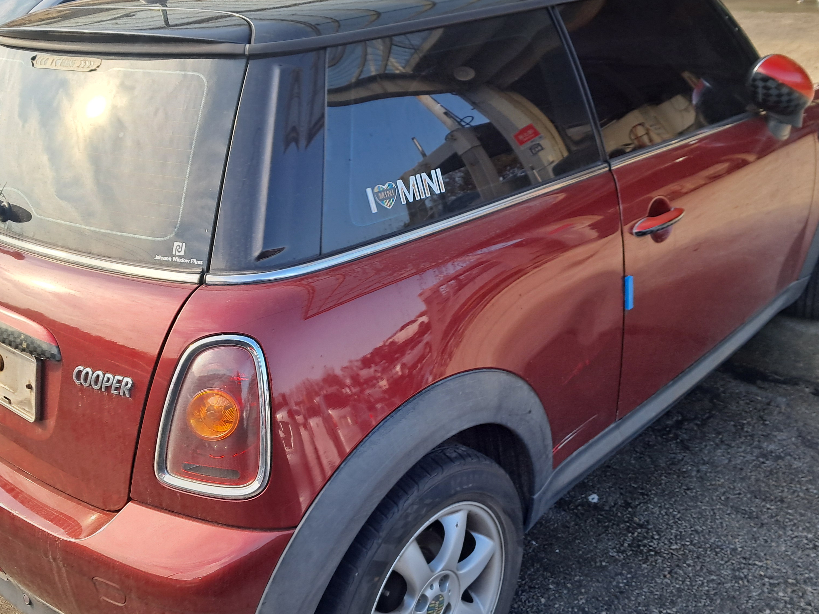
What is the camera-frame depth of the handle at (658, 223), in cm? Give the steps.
Edge pixels: (632, 231), (684, 214)
Real span across the view ≈ 12.8 cm
Apparent span = √((684 - 632)² + (231 - 214)²) = 55 px
Focal length ≈ 860 px
Depth = focal length · real span / apparent span = 860 · 12.8 / 55 = 200.1 cm
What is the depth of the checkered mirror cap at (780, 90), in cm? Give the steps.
Edge pixels: (750, 69), (810, 103)
Real span across the view ≈ 18.6 cm
Apparent span = √((810 - 750)² + (103 - 69)²) = 69 px
Depth = focal length · real span / apparent span = 860 · 18.6 / 69 = 231.8 cm
